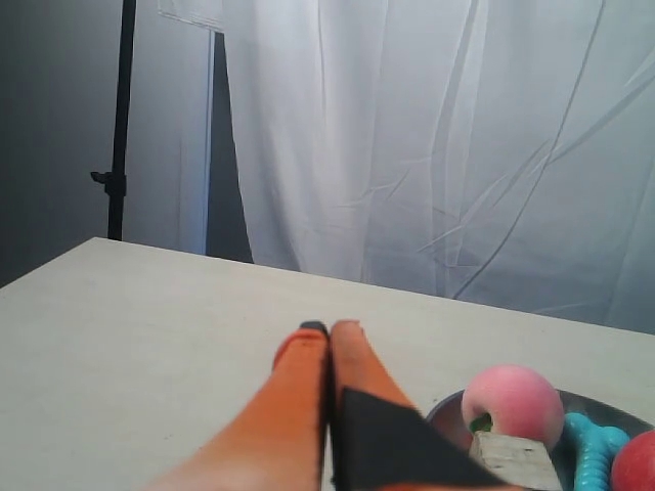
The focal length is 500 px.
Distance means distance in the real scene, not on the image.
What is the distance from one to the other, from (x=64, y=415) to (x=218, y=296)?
0.776 feet

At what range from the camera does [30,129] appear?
3.363 feet

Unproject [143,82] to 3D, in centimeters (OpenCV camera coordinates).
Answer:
(-34.2, -26.5, 95.5)

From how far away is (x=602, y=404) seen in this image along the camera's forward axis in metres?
0.475

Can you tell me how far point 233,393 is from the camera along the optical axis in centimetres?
44.3

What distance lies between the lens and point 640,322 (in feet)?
2.619

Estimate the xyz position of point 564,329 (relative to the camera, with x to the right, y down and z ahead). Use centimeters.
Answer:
(30.6, 13.7, 65.1)

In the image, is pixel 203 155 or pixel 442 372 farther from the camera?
pixel 203 155

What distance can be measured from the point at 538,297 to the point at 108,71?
861 mm

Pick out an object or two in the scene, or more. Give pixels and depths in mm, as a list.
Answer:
- plate (445,409): 444 mm
- table (123,326): 523 mm

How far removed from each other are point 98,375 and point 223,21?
0.547 metres

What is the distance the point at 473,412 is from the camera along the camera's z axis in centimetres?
41.7

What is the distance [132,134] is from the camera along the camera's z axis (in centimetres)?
100.2

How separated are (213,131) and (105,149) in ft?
0.750

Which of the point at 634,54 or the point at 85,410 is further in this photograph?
the point at 634,54

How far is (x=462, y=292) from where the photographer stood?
836 millimetres

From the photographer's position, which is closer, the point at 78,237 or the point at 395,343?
the point at 395,343

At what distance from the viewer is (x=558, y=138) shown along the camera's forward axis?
0.732m
